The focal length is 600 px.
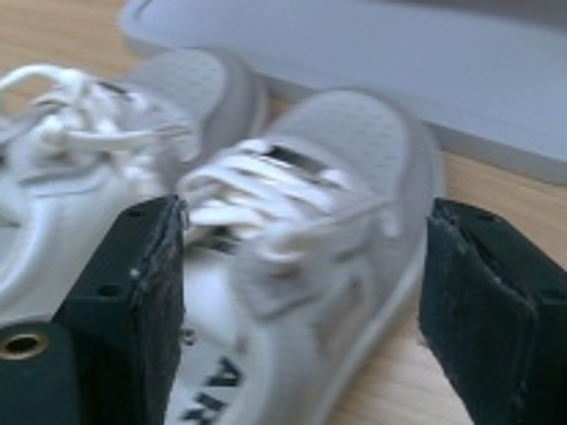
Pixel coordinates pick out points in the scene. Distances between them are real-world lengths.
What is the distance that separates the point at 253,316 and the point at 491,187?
11.9 centimetres

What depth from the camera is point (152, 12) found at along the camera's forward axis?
30.2 cm

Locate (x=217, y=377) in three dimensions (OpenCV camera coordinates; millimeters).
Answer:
(-19, 46, 166)

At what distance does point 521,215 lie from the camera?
0.683ft

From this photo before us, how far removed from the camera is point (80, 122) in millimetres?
173

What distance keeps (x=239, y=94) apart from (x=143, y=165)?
0.05 metres

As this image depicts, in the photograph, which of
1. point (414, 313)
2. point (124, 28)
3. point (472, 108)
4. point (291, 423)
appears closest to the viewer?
point (291, 423)

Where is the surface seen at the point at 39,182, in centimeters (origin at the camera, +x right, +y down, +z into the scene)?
(-6.9, -0.8, 16.5)

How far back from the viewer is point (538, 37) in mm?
244

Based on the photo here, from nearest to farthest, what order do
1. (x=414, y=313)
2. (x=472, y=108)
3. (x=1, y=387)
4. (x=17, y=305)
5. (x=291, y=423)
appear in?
1. (x=1, y=387)
2. (x=291, y=423)
3. (x=17, y=305)
4. (x=414, y=313)
5. (x=472, y=108)

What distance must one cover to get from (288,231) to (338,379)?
45 millimetres

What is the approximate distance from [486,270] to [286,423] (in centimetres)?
6.9

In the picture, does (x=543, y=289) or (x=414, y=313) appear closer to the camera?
(x=543, y=289)

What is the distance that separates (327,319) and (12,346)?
3.65 inches

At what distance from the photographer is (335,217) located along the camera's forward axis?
0.511 feet

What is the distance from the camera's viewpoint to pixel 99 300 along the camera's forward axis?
7.2 cm

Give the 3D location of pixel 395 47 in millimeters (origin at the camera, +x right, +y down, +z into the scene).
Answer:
(47, -70, 256)

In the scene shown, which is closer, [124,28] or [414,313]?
[414,313]

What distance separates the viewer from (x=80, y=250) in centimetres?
17.2

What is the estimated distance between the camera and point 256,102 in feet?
0.74

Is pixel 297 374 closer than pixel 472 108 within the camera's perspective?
Yes

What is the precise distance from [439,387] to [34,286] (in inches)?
4.78

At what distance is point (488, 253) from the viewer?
0.09 metres
